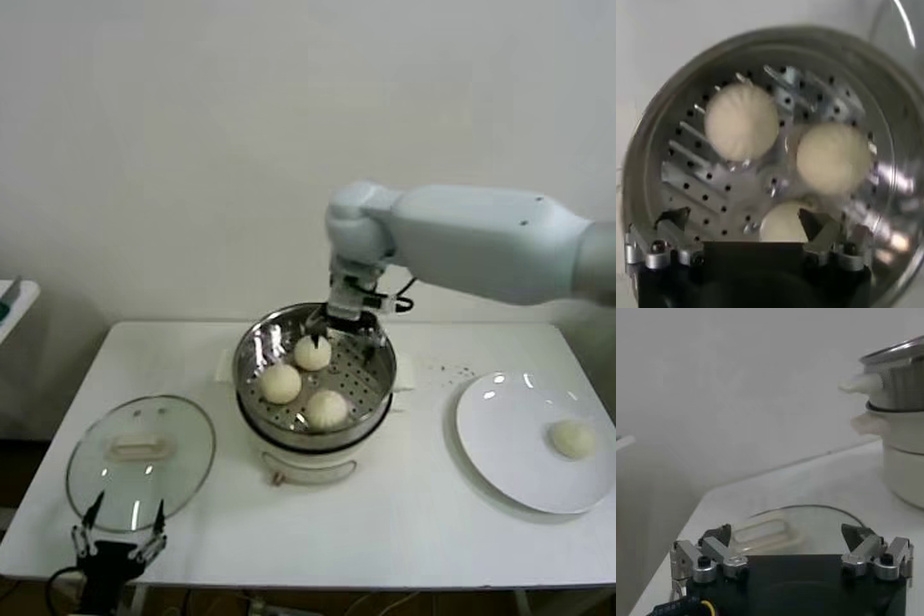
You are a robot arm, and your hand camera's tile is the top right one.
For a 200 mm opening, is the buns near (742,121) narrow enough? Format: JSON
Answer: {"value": true}
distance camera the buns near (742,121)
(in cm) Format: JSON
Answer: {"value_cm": 27.0}
